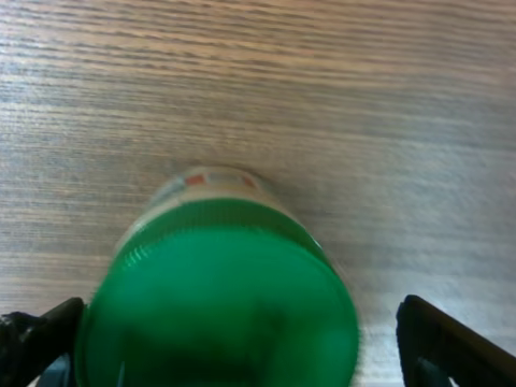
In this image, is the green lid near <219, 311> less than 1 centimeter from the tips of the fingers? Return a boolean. False
